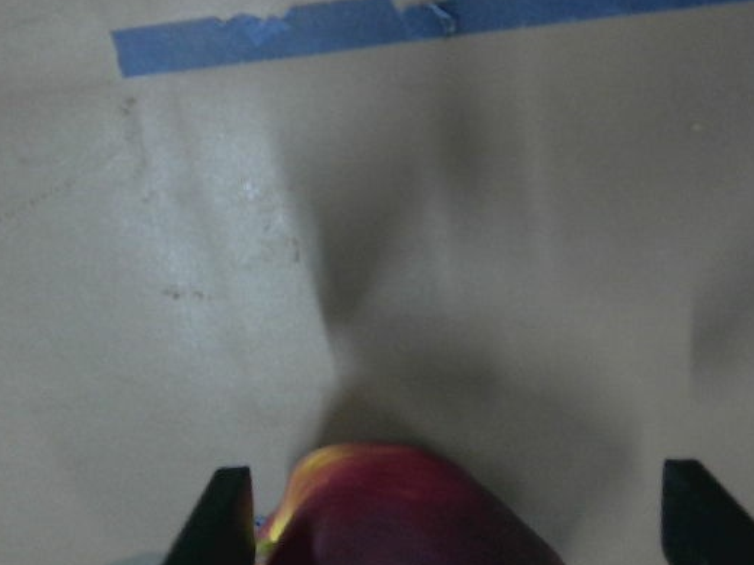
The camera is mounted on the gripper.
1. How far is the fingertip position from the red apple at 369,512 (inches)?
roughly 0.8 inches
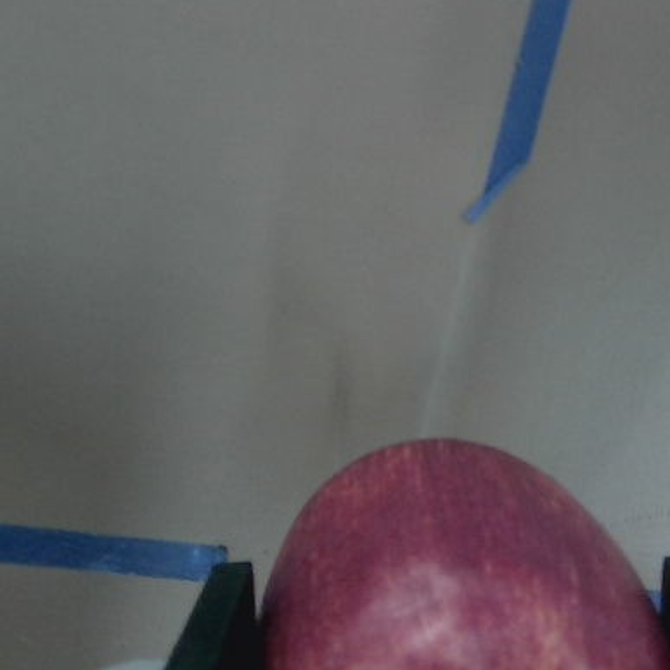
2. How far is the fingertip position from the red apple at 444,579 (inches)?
roughly 1.9 inches
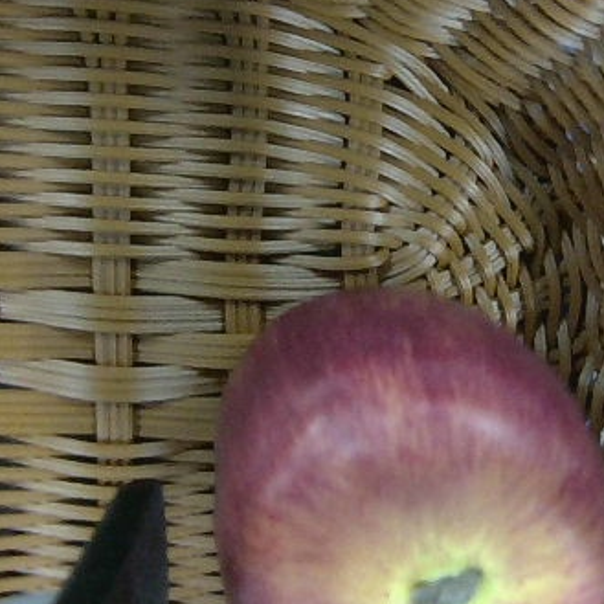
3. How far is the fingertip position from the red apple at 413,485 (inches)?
roughly 0.3 inches
